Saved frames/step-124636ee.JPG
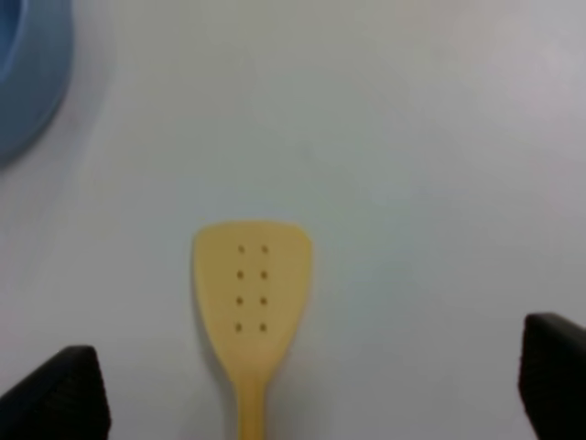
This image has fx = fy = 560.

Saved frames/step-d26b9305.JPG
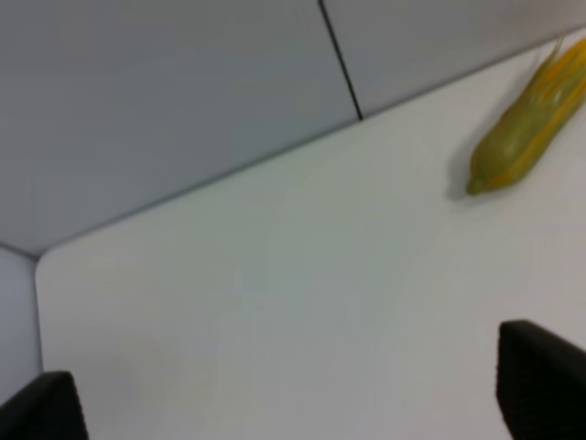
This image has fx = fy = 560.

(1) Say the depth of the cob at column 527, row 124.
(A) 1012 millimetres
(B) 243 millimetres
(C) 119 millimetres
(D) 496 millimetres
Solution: D
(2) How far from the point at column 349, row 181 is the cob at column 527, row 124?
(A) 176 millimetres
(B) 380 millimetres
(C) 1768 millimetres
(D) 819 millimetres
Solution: A
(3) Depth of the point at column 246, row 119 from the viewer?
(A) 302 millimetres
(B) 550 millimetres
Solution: B
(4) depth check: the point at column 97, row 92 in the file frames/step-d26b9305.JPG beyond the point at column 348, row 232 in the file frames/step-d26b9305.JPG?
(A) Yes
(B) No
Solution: B
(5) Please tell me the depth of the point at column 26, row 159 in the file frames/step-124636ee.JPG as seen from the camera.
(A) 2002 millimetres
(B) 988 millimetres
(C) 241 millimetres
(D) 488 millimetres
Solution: C
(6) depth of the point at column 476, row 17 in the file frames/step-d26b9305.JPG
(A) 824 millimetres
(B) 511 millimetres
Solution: B
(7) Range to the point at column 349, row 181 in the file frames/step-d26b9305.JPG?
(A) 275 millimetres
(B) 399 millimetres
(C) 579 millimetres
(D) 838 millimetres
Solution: C
